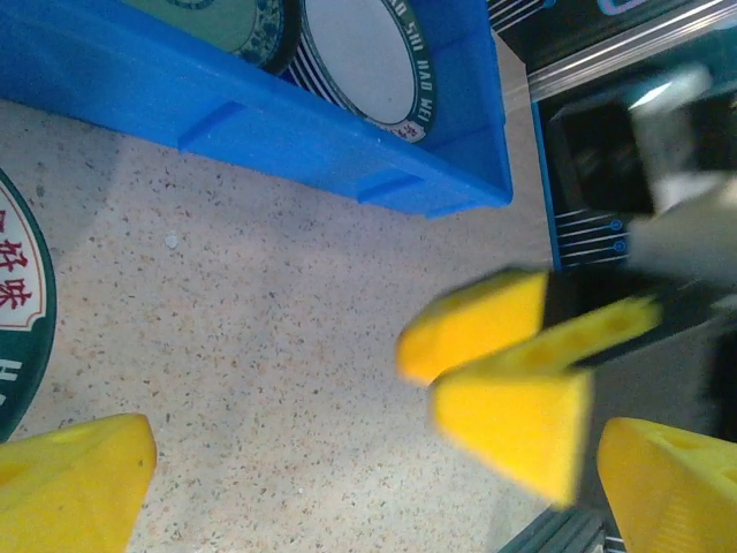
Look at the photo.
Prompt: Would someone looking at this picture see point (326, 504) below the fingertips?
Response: Yes.

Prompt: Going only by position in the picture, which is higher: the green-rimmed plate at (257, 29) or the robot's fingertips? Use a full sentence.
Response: The green-rimmed plate at (257, 29) is higher in the picture.

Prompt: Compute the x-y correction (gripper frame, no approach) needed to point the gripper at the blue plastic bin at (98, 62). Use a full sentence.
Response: Aligning the claw with the blue plastic bin at (98, 62) in the gripper's frame takes 0.11 m left and 0.07 m up.

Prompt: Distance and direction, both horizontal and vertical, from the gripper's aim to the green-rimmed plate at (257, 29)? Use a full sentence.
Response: The horizontal and vertical correction to target the green-rimmed plate at (257, 29) is 0.07 m left and 0.08 m up.

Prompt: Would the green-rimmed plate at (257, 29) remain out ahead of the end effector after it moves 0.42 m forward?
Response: no

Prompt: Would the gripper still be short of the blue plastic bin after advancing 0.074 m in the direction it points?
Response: yes

